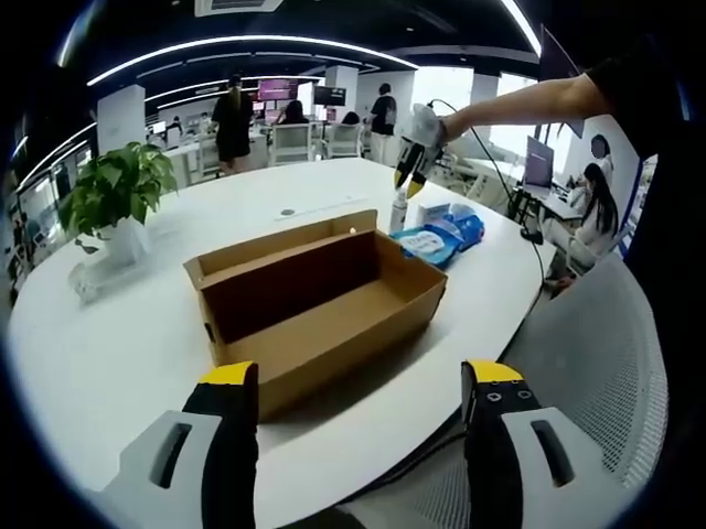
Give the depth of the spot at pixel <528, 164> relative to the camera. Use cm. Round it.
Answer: 75 centimetres.
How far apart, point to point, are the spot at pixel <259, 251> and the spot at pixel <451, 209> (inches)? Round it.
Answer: 17 inches.
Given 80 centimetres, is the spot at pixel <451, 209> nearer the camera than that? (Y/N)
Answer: Y.
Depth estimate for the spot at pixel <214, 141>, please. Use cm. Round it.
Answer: 224 centimetres.
